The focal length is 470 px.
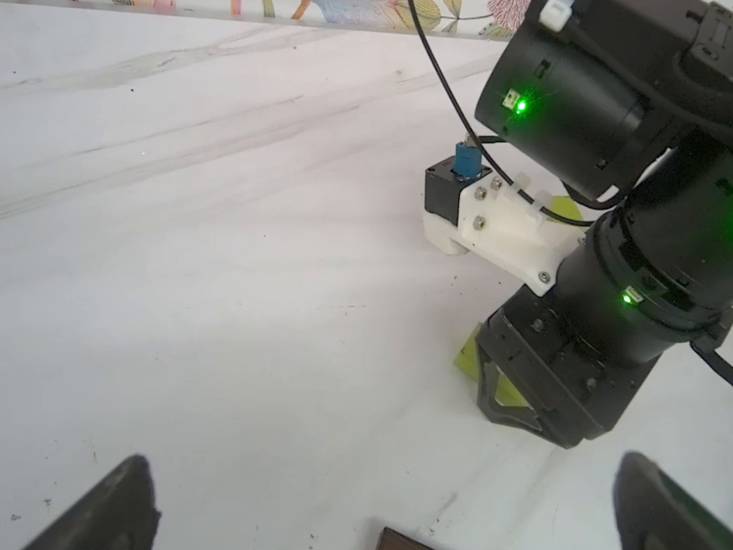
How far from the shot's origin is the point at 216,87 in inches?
17.34

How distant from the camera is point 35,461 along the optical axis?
262 mm

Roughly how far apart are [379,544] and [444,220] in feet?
0.523

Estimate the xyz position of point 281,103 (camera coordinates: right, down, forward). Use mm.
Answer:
(-81, -155, 441)

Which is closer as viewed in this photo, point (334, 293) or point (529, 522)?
point (529, 522)

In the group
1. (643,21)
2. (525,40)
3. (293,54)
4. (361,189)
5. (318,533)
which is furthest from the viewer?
(293,54)

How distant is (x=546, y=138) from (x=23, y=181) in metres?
0.368

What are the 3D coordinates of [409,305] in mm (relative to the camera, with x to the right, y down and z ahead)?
(31, 18, 343)

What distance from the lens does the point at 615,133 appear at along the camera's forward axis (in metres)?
0.156

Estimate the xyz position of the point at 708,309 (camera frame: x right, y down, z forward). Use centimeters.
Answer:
(13.1, 1.2, 17.6)

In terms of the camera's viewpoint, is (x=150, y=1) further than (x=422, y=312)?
Yes

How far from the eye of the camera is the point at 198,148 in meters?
0.394

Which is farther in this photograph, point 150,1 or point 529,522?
point 150,1

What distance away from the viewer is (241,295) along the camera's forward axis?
0.329 meters

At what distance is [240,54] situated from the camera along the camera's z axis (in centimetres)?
47.3

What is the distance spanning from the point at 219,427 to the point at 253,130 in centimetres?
24.3

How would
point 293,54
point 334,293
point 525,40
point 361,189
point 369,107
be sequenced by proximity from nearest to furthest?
point 525,40, point 334,293, point 361,189, point 369,107, point 293,54

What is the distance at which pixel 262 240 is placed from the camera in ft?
1.162

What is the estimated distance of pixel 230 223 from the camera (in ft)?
1.175

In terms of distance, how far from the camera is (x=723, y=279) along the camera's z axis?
0.532 ft

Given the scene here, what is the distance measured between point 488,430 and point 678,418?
14.0 centimetres

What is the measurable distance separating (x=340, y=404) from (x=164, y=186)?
0.687 ft

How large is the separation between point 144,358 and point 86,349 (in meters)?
0.035
